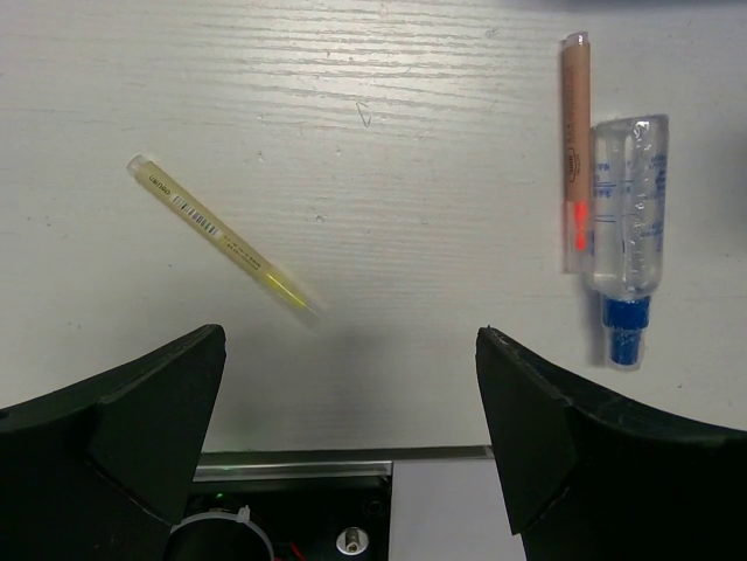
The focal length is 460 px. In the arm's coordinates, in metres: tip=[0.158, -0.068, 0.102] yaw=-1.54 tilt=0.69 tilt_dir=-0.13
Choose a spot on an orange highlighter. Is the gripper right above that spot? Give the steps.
Orange highlighter: at (577, 49)
Going straight down, the gripper lands at: (332, 280)
Offset right in the image: about 0.120 m
Offset up in the image: about 0.114 m
Image right, in the arm's axes = (cos(yaw), sin(yaw)) = (cos(-1.54), sin(-1.54)) = (0.031, -1.000)
Image up, in the arm's axes = (-sin(yaw), cos(yaw)) = (1.000, 0.031)
Move = offset right * image right + offset up * image up = 0.120 * (0.031, -1.000) + 0.114 * (1.000, 0.031) = (0.118, -0.116) m
Goal = tip + move = (0.158, -0.068) + (0.118, -0.116) = (0.276, -0.184) m
Length of the move = sqrt(0.118^2 + (-0.116)^2) = 0.165 m
Lined up (within 0.02 m)? 0.165 >= 0.02, so no
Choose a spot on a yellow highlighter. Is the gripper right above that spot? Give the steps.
Yellow highlighter: at (141, 168)
Going straight down, the gripper lands at: (332, 280)
Offset right in the image: about -0.088 m
Offset up in the image: about 0.057 m
Image right, in the arm's axes = (cos(yaw), sin(yaw)) = (cos(-1.54), sin(-1.54)) = (0.031, -1.000)
Image up, in the arm's axes = (-sin(yaw), cos(yaw)) = (1.000, 0.031)
Move = offset right * image right + offset up * image up = -0.088 * (0.031, -1.000) + 0.057 * (1.000, 0.031) = (0.054, 0.090) m
Goal = tip + move = (0.158, -0.068) + (0.054, 0.090) = (0.212, 0.022) m
Length of the move = sqrt(0.054^2 + 0.090^2) = 0.105 m
Lined up (within 0.02 m)? 0.105 >= 0.02, so no
